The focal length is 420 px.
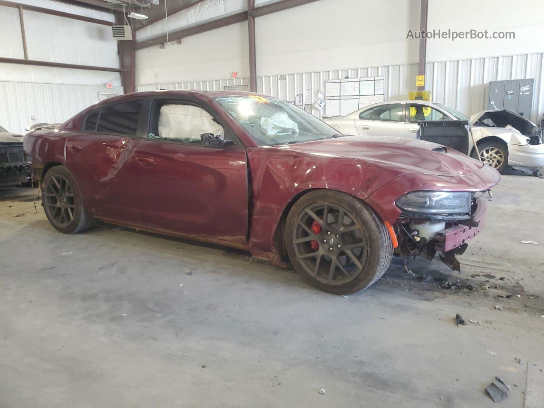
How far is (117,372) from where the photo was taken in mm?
1993

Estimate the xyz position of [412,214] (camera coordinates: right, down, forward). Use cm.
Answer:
(83, 6, 245)

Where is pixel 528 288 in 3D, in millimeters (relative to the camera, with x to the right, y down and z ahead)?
(1750, 576, 2836)

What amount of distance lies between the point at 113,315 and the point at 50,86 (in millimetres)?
13996

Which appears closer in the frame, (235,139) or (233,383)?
(233,383)

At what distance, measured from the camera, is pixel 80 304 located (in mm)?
2748

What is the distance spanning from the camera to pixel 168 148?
3.36m

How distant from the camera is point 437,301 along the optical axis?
2.67 metres

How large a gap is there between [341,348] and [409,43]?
9.98 meters

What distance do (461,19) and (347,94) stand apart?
127 inches

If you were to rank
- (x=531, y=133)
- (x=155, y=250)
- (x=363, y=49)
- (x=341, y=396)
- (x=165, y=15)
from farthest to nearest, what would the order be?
1. (x=165, y=15)
2. (x=363, y=49)
3. (x=531, y=133)
4. (x=155, y=250)
5. (x=341, y=396)

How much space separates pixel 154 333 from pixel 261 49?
12048 millimetres

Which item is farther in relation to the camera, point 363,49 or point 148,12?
point 148,12

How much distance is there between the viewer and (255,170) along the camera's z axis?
293 centimetres

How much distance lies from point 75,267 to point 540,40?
33.2 feet

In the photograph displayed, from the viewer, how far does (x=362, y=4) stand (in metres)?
10.8

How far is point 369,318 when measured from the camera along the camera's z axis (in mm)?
2465

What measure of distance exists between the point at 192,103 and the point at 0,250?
2356mm

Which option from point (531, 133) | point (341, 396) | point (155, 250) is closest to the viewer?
point (341, 396)

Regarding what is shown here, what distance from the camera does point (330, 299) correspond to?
2.72 meters

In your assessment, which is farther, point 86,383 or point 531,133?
point 531,133

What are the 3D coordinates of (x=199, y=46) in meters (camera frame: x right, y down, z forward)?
(-2.55, -5.55, 14.62)

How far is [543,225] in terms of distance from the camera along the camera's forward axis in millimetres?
4355
